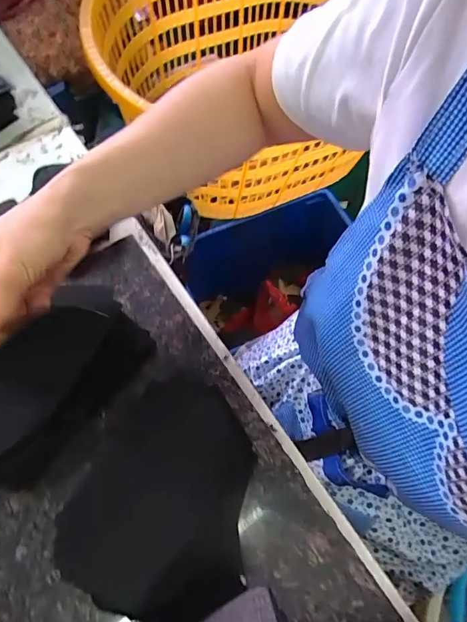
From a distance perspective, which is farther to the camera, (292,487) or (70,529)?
(292,487)

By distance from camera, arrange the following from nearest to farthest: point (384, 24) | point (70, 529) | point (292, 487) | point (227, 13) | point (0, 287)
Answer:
point (384, 24)
point (0, 287)
point (70, 529)
point (292, 487)
point (227, 13)

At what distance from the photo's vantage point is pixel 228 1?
0.855 metres

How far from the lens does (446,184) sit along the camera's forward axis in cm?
21.9

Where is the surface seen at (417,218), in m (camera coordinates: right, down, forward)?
(0.103, -0.050, 0.234)

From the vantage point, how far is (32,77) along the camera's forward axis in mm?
594

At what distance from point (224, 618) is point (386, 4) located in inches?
13.65

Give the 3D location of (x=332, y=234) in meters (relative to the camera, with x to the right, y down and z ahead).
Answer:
(0.237, -0.178, 1.005)

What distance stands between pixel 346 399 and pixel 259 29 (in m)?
0.887

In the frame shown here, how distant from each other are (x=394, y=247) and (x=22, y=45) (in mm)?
848

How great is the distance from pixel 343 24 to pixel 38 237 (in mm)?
241

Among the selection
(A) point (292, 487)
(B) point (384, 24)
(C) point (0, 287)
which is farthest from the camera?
(A) point (292, 487)

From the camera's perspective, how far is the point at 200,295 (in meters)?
1.055

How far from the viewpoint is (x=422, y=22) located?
21.2 cm

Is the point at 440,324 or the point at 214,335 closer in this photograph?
the point at 440,324

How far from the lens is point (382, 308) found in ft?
0.863

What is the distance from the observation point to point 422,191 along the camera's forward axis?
22.8 centimetres

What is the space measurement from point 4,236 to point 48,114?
0.364m

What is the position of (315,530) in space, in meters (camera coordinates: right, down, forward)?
(0.071, 0.191, 0.344)

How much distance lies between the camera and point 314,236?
3.235 ft

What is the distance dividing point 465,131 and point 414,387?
143 mm

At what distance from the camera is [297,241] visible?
0.967m

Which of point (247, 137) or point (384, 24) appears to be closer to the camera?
point (384, 24)
